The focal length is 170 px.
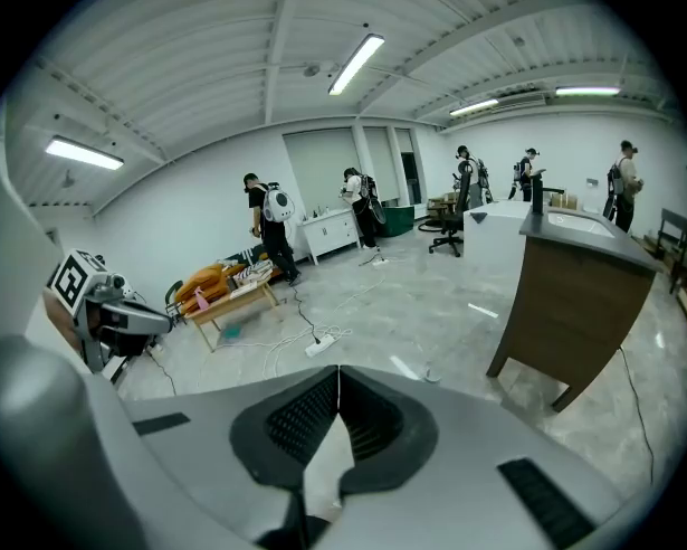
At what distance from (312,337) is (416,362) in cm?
79.4

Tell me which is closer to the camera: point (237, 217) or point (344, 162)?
point (237, 217)

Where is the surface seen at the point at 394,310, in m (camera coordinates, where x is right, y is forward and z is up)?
(0.416, 1.317, -0.283)

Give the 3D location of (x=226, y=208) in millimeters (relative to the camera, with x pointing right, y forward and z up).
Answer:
(-1877, 2308, 1088)

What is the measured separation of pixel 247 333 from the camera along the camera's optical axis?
4.962 feet

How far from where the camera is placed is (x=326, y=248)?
285.3 cm

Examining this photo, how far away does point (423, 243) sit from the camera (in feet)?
8.201

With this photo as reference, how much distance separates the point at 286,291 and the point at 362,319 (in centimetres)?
127.0

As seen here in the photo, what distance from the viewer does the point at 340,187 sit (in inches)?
120.58

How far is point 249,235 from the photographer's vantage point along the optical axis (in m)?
2.575

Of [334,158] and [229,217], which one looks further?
[334,158]

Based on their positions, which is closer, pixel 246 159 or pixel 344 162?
pixel 246 159

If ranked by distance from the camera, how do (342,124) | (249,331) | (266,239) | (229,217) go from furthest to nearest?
(342,124) → (229,217) → (266,239) → (249,331)

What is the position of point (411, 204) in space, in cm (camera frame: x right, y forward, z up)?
(171.8, 395.4, 180.0)

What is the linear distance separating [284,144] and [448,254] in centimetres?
309.9

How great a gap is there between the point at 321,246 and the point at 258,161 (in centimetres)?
179.8

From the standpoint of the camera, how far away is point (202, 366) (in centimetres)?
118.5

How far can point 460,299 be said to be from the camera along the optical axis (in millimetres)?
1192

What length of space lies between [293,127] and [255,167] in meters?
0.996

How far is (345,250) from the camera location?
311.8 cm

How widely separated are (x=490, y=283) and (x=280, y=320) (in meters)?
2.010

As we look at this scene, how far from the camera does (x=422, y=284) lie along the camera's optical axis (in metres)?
1.527

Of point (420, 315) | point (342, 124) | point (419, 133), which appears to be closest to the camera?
point (420, 315)
